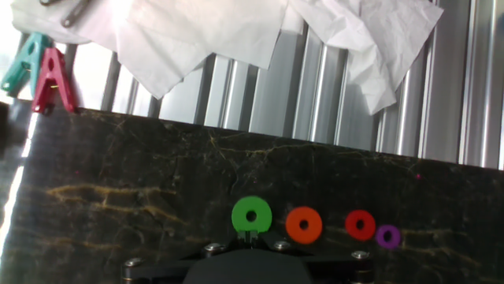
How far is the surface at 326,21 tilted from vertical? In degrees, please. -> about 62 degrees
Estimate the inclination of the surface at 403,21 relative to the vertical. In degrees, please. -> about 88 degrees
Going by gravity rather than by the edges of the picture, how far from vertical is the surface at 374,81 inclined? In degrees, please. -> about 25 degrees
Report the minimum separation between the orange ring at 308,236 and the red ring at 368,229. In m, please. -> about 0.021 m
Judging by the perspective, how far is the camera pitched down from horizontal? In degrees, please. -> about 82 degrees
